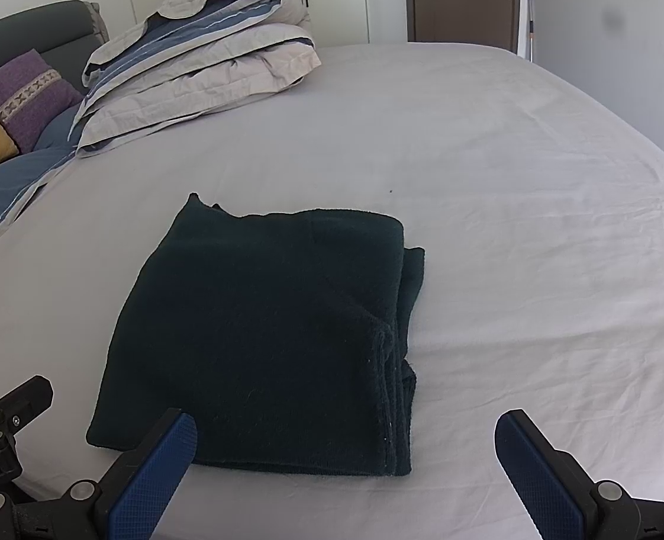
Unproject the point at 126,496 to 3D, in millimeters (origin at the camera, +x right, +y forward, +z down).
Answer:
(-48, 62, 50)

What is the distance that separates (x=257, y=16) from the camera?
2.509ft

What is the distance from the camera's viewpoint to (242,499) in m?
0.21

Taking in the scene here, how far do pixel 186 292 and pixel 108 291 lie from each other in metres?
0.17

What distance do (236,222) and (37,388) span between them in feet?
0.84

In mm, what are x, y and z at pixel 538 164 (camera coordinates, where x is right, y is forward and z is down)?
(311, 482, -169)

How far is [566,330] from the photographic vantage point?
0.891 ft

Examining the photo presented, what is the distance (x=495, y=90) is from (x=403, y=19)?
89.08 inches

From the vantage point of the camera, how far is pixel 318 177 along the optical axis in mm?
500

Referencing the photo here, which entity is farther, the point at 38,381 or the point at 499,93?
the point at 499,93

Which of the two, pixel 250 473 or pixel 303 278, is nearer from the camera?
pixel 250 473

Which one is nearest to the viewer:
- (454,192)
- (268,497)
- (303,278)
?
(268,497)

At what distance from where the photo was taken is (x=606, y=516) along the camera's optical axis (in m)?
0.05

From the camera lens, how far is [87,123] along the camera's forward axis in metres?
0.80

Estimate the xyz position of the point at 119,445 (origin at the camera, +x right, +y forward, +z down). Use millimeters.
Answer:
(-167, 225, 130)

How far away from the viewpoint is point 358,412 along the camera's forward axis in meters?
0.22

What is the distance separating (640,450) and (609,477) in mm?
40

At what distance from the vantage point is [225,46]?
0.79 m

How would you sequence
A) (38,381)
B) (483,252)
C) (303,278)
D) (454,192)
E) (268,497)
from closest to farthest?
(38,381)
(268,497)
(303,278)
(483,252)
(454,192)

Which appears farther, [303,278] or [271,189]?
[271,189]

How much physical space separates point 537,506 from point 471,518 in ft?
0.49

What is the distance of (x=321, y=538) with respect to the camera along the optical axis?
7.23 inches

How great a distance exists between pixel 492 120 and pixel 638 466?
0.63m
